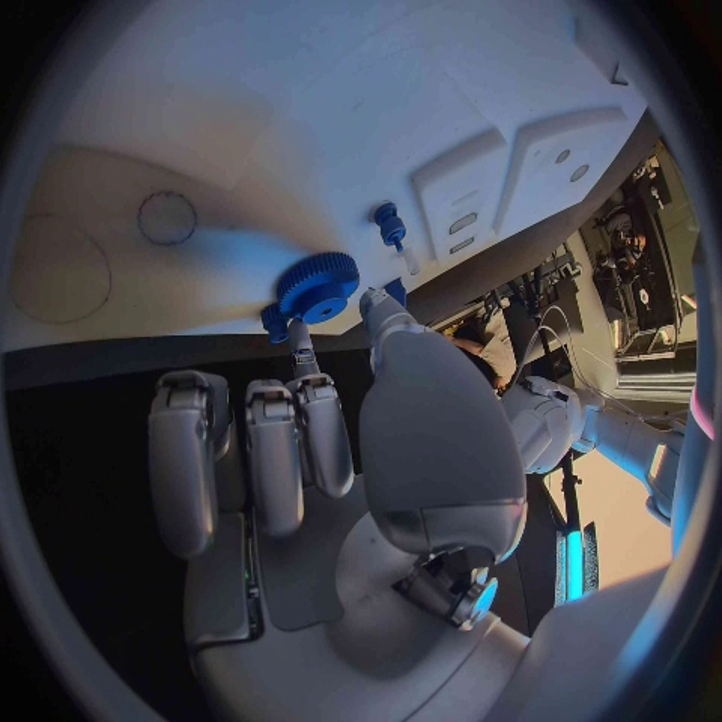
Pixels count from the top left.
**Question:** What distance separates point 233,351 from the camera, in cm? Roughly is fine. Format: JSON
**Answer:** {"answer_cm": 21}

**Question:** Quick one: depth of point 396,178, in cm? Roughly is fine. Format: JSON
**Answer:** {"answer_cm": 8}

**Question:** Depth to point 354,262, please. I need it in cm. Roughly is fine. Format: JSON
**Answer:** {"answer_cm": 13}

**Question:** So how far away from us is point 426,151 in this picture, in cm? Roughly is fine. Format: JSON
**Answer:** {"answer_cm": 7}

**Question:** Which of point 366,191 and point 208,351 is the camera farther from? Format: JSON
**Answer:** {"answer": "point 208,351"}

